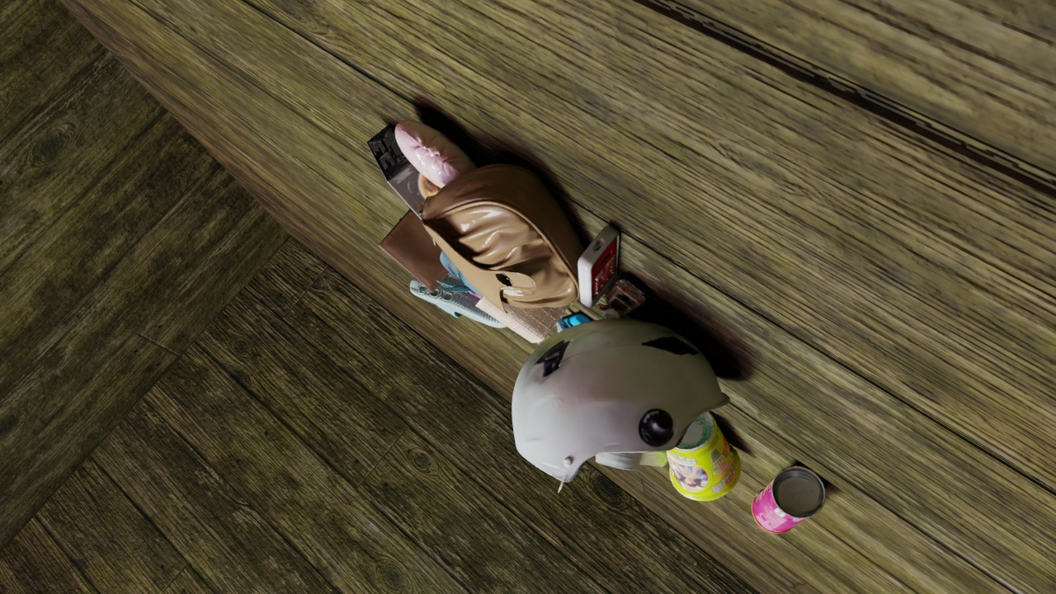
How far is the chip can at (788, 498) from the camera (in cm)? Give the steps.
Opposite edges: (761, 528), (816, 473)
Actual size across the line of sight ≈ 11.2 cm
Size in pixels = √((816 − 761)² + (528 − 473)²) = 78 px
Focal length ≈ 760 px
Depth = focal length × actual size / size in pixels = 760 × 11.2 / 78 = 109.1 cm
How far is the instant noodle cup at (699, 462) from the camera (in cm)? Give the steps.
Opposite edges: (688, 427), (731, 490)
Actual size across the line of sight ≈ 11.5 cm
Size in pixels = √((731 − 688)² + (490 − 427)²) = 76 px
Depth = focal length × actual size / size in pixels = 760 × 11.5 / 76 = 115.0 cm
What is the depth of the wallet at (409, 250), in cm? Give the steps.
Opposite edges: (393, 227), (446, 277)
Actual size across the line of sight ≈ 12.5 cm
Size in pixels = √((446 − 393)² + (277 − 227)²) = 73 px
Depth = focal length × actual size / size in pixels = 760 × 12.5 / 73 = 130.1 cm
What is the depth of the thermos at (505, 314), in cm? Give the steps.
Opposite edges: (439, 255), (566, 313)
Actual size across the line of sight ≈ 22.7 cm
Size in pixels = √((566 − 439)² + (313 − 255)²) = 140 px
Depth = focal length × actual size / size in pixels = 760 × 22.7 / 140 = 123.2 cm
